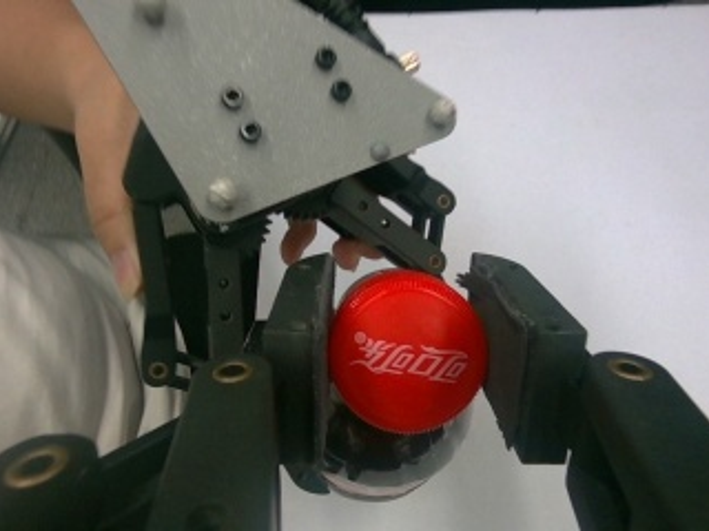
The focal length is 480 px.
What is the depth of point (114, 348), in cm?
31.1
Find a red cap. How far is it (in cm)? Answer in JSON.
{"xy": [406, 348], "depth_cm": 8.7}
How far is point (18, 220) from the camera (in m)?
1.108
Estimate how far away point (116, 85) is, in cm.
18.1
